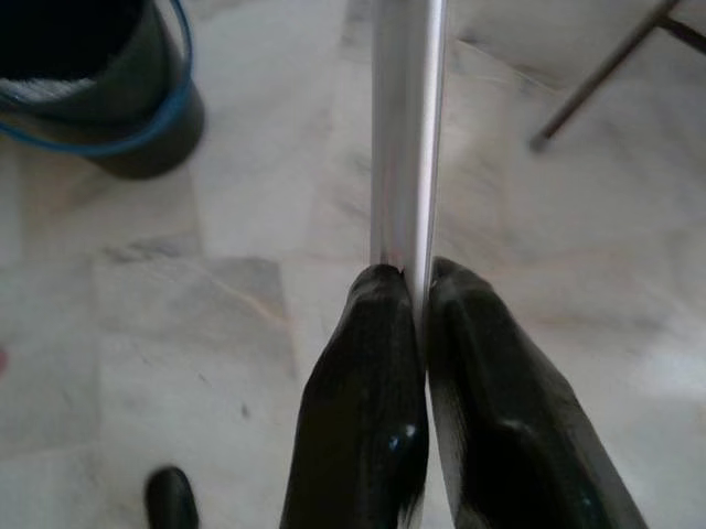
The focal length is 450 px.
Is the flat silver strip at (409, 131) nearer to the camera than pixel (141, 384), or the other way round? flat silver strip at (409, 131)
